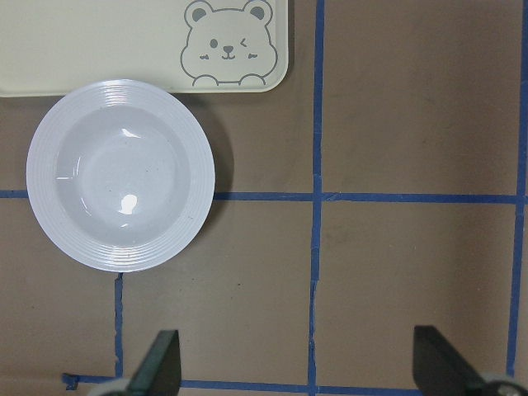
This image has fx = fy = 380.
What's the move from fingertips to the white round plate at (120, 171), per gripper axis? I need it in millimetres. left: 191 millimetres / up: 62 millimetres / forward: 315 millimetres
